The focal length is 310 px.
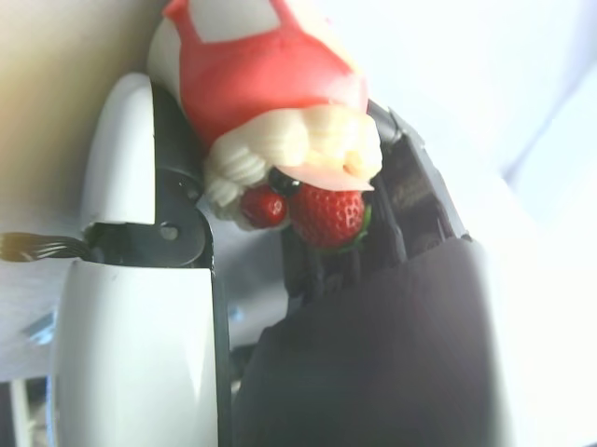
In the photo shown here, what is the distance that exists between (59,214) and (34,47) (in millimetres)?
83

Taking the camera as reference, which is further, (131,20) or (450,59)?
(450,59)

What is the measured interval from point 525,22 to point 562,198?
244 mm

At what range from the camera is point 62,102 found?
0.10m

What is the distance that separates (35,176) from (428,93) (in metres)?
0.19

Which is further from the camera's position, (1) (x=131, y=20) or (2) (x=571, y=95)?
(2) (x=571, y=95)

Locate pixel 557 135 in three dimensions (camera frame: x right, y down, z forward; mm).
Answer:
(228, -98, 291)

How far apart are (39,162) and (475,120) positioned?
253mm

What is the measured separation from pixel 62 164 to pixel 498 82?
9.41 inches

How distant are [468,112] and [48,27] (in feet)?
0.72

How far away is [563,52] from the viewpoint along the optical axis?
0.20 metres

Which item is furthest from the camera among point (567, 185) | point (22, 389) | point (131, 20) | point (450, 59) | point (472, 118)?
point (22, 389)

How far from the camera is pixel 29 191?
0.12 meters

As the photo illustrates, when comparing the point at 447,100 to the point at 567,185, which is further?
the point at 567,185

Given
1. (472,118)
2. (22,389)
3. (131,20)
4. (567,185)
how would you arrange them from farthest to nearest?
(22,389), (567,185), (472,118), (131,20)

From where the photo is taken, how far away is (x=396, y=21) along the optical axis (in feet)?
0.40

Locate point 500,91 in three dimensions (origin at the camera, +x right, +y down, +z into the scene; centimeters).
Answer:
(12.2, -9.9, 20.6)

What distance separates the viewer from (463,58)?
6.28 inches

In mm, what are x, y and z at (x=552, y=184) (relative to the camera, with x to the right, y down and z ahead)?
(255, -58, 333)

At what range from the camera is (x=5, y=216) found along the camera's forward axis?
0.13 metres

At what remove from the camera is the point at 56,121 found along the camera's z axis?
10.1 cm

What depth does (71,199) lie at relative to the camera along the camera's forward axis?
134 millimetres

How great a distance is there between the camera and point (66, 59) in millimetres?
87
